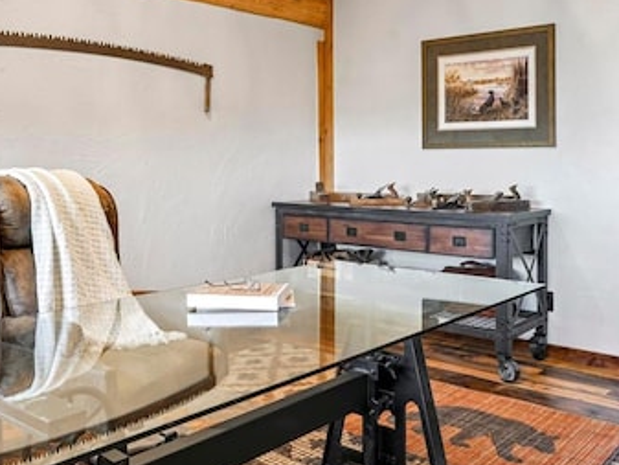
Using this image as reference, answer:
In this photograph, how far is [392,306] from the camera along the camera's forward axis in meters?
2.15

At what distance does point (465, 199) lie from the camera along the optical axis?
3906 millimetres

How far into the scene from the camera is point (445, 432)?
2.92 metres

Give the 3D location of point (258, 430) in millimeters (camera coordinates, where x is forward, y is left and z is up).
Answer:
(1939, 136, -540)

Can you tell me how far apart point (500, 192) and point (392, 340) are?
2669 mm

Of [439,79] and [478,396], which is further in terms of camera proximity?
[439,79]

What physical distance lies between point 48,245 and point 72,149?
4.44 ft

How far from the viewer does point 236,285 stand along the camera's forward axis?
2.33 metres

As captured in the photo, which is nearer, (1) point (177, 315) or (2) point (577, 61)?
(1) point (177, 315)

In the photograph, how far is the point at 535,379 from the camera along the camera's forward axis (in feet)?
11.8

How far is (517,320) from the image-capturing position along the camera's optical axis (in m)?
3.78

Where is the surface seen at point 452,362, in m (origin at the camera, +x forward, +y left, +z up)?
(3.91, -0.82, -0.74)

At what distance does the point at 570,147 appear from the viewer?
3.90 meters

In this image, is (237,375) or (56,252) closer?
(237,375)

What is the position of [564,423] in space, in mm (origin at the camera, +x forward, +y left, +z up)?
(2980, -1111, -827)

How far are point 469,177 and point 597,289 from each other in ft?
3.45

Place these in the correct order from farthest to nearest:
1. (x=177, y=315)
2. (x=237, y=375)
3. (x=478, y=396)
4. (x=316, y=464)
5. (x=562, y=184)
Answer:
(x=562, y=184) → (x=478, y=396) → (x=316, y=464) → (x=177, y=315) → (x=237, y=375)

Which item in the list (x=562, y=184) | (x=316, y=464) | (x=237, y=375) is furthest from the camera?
(x=562, y=184)

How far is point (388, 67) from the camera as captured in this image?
474 centimetres

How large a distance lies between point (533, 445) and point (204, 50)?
9.65 feet

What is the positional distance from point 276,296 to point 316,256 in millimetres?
2633

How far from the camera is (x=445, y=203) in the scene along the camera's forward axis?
398 cm

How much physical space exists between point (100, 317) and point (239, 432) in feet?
1.93
